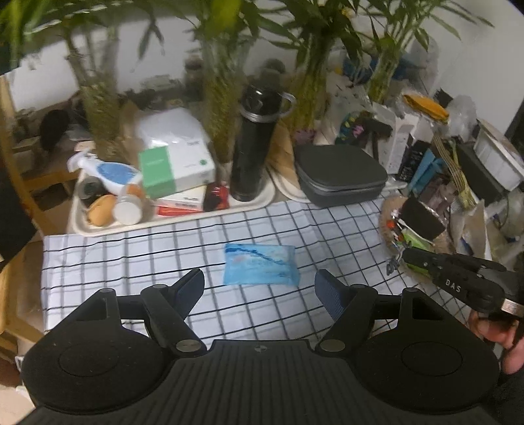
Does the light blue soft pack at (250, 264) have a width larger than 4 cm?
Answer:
yes
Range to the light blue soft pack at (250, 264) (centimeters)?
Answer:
approx. 39.6 cm
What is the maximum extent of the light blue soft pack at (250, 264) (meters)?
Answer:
approx. 0.121 m
